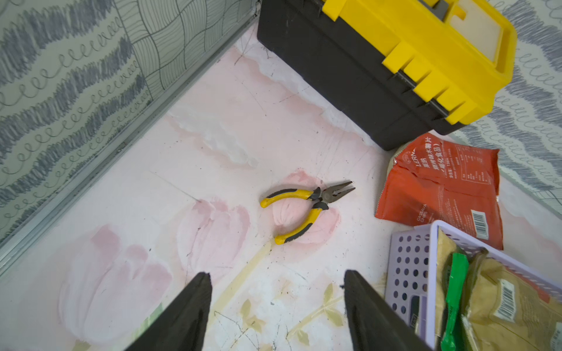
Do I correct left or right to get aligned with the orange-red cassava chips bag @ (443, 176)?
right
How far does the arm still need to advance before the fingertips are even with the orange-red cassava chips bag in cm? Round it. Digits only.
28
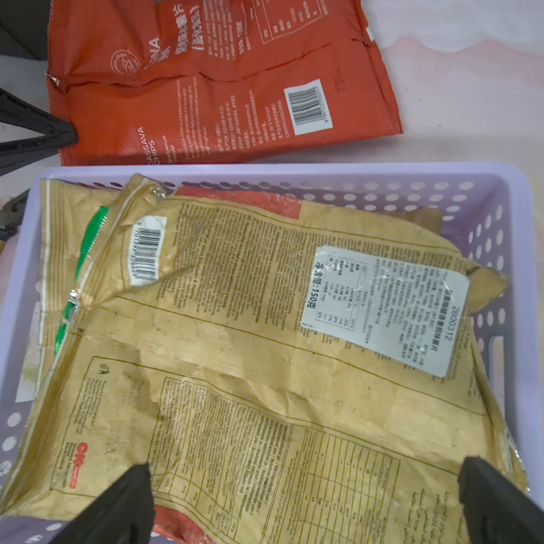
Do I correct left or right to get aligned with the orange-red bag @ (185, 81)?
left
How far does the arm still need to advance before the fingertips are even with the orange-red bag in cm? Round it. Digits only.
30
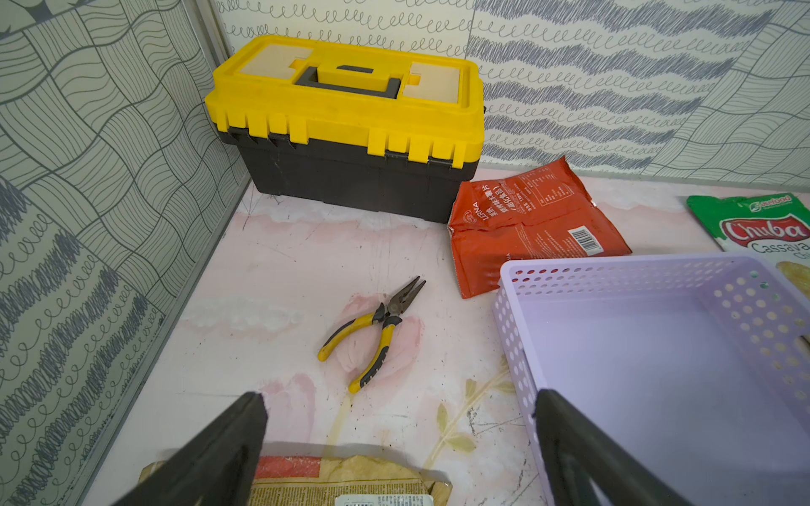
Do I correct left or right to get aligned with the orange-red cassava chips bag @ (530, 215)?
right
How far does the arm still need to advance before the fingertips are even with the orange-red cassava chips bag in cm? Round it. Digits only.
37
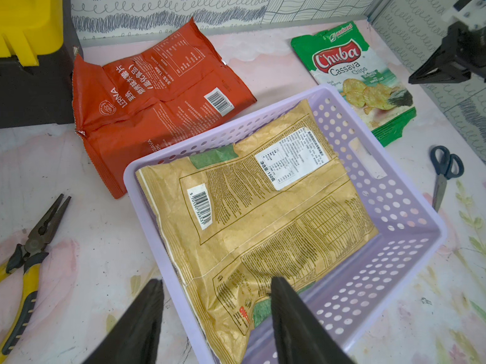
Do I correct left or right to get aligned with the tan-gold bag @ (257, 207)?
right
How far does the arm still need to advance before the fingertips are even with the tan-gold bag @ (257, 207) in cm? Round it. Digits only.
16
